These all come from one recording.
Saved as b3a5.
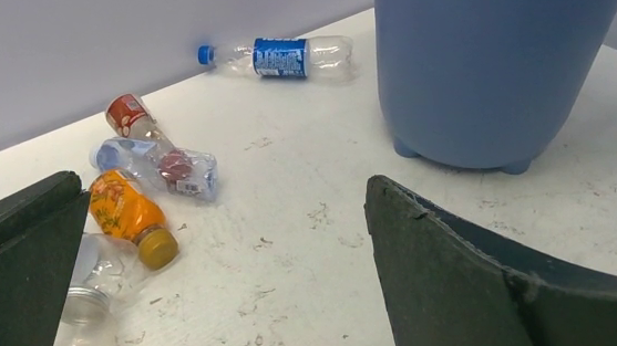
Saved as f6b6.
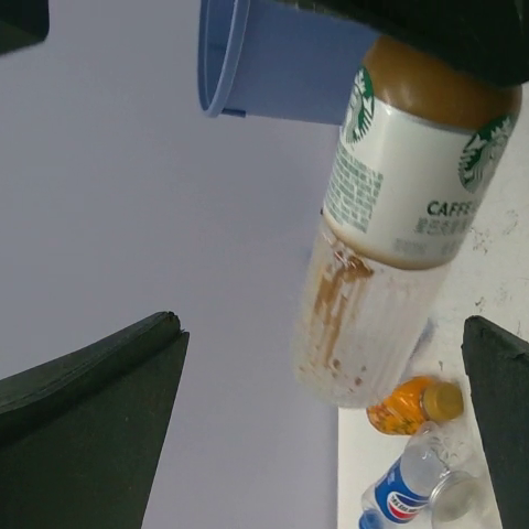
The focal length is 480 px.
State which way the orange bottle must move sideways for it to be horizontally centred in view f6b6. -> left
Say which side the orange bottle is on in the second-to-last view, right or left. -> left
